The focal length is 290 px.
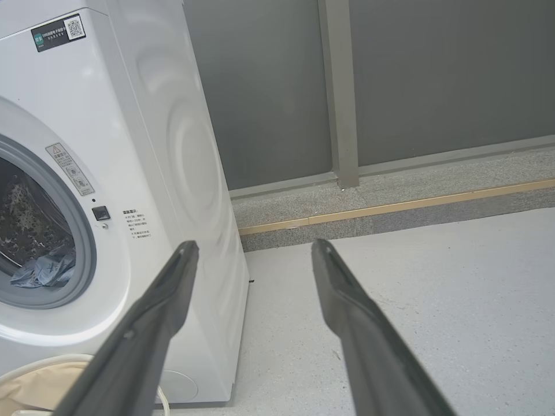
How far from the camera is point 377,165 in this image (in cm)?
147.8

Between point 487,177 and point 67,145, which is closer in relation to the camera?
point 67,145

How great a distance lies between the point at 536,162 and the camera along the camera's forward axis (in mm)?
1295

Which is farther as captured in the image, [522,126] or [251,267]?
[522,126]

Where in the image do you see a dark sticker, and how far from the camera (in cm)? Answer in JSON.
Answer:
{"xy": [58, 31], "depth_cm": 32.7}

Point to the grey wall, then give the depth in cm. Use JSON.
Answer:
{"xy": [465, 74], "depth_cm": 135.0}

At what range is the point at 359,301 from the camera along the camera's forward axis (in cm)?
8.2

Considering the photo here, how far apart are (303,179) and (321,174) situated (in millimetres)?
97

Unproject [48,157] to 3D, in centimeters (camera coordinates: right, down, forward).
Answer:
(-34.4, -7.7, 40.3)

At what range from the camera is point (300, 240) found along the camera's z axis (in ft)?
3.94

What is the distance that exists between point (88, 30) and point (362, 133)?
1.28 meters

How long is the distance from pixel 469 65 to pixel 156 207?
1.52 meters

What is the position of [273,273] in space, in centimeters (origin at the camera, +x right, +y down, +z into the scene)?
(-1.8, 24.7, 105.7)

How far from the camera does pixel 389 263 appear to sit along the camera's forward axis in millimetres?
1013

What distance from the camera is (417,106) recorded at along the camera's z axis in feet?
4.57

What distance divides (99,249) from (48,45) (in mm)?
301

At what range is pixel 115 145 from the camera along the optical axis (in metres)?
0.38

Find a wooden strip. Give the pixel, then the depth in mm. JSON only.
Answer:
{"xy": [436, 202], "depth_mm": 1152}

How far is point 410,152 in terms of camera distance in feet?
4.84
